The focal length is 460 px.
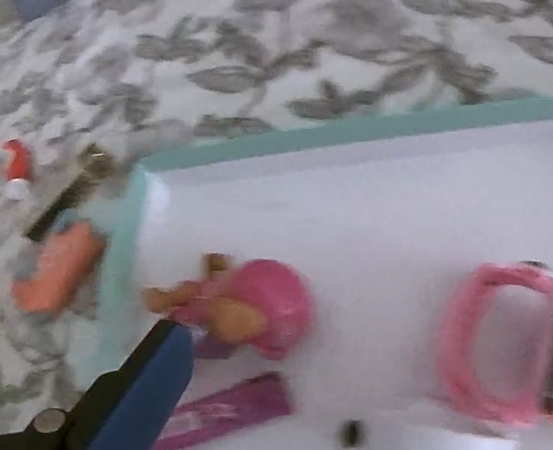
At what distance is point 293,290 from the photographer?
7.05 inches

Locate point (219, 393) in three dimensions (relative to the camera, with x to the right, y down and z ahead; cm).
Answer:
(-2.8, 7.5, 19.4)

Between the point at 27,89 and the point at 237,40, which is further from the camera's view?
the point at 27,89

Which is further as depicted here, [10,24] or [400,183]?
[10,24]

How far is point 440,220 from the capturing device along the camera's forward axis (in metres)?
0.20

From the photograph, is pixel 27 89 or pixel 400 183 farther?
pixel 27 89

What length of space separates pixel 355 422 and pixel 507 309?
0.270ft

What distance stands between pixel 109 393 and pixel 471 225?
0.548ft

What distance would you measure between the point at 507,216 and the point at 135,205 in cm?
18.9

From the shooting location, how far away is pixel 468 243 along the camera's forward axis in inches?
7.47

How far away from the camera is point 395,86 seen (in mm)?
243

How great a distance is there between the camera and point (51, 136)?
1.141 ft

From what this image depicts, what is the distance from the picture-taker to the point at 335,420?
7.10 inches

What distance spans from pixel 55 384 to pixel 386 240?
0.700ft

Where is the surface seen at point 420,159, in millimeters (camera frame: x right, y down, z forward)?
(70, -32, 215)

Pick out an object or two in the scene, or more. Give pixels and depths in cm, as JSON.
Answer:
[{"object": "glossy pink watch", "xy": [490, 335], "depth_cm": 17.0}]

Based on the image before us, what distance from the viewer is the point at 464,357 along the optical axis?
6.41 inches

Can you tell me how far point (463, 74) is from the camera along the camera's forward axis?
0.23 meters
